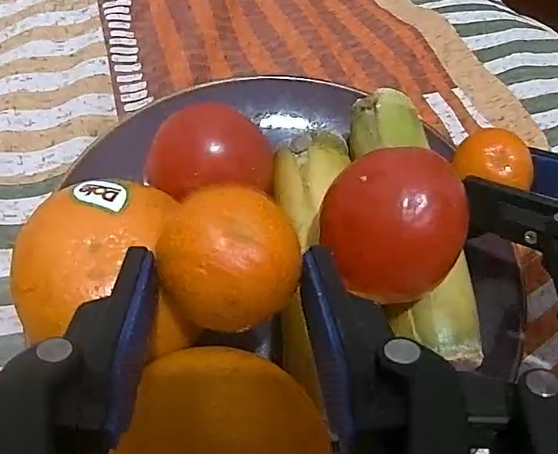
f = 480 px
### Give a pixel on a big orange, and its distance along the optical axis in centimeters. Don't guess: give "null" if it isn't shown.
219,450, 10.3 cm

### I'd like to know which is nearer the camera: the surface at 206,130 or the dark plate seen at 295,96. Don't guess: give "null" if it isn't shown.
The surface at 206,130 and the dark plate seen at 295,96 differ in depth, and the closer of them is the surface at 206,130.

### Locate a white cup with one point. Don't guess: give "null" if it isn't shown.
null

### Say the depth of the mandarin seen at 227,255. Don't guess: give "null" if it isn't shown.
Looking through the camera, the mandarin seen at 227,255 is about 10.3 cm away.

